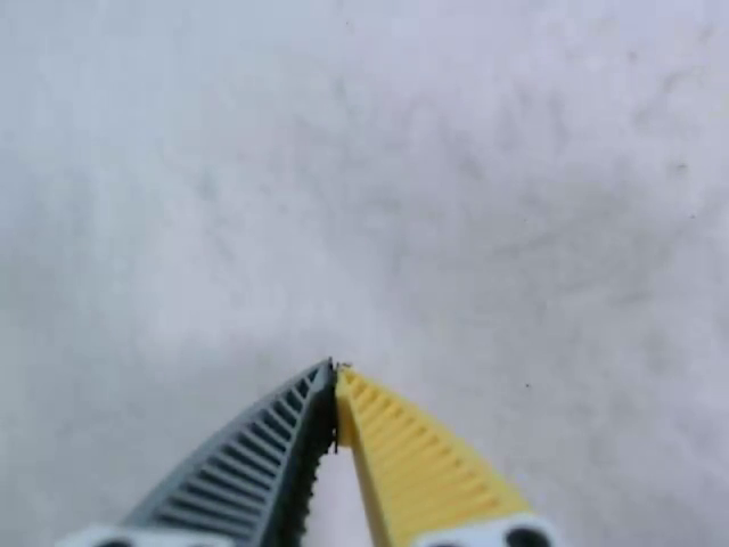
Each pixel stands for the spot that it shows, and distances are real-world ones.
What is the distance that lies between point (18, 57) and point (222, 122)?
0.088 meters

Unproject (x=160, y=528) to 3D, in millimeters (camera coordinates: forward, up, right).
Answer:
(78, -38, -31)

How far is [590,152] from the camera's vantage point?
6.36 inches

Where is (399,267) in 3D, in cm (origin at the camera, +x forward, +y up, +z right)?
(15.6, 0.2, 1.0)

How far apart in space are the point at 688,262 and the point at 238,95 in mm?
153

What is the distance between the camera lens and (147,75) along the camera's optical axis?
18.5 centimetres

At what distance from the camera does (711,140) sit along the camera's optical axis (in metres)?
0.159

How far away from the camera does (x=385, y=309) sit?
153mm

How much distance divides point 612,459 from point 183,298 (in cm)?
13.1

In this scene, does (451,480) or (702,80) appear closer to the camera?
(451,480)

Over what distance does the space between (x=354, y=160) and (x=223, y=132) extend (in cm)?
4.7

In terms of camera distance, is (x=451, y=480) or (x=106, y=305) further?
(x=106, y=305)

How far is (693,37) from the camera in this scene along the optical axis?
169mm

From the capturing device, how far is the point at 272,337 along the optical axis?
153mm

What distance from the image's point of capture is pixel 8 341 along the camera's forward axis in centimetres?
16.0

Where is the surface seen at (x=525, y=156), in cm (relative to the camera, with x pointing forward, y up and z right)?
(16.3, 3.7, 5.0)

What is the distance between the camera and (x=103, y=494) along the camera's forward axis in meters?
0.144

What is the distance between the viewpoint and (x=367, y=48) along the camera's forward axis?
179 millimetres

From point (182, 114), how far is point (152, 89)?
0.054 ft

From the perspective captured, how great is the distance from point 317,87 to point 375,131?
0.089 feet
